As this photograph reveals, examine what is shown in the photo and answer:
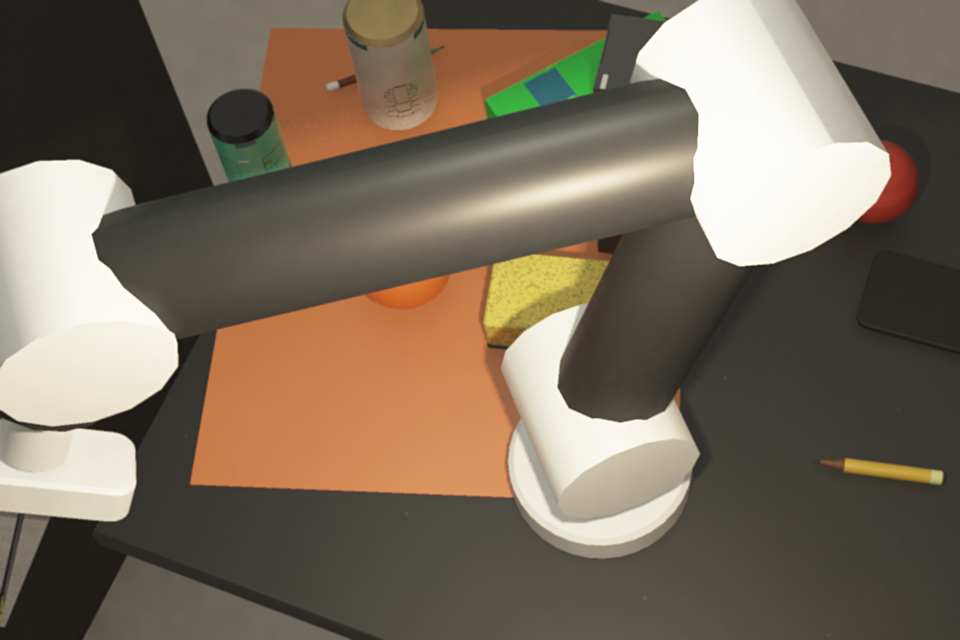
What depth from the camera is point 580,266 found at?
125.1cm

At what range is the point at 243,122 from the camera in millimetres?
1228

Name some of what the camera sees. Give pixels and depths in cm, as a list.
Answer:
- pen (885,470): 118.1 cm

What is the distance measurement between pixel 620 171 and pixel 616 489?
1.031ft

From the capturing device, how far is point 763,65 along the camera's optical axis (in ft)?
2.726

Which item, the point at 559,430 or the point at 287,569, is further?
the point at 287,569

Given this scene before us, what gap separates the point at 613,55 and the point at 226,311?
0.384 meters

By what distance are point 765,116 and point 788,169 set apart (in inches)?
1.19

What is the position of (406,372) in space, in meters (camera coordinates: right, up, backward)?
(-0.058, -0.042, -1.263)

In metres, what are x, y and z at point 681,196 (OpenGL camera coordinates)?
(0.107, 0.066, -0.852)

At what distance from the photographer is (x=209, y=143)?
248.8cm

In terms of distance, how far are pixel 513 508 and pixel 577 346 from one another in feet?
0.697

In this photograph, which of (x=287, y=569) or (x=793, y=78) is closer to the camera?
(x=793, y=78)

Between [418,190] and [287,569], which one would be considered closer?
[418,190]

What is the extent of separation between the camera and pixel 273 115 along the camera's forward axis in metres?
1.234

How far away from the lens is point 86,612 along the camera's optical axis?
2.096 m

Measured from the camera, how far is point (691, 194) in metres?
0.852

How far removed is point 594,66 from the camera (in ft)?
4.423
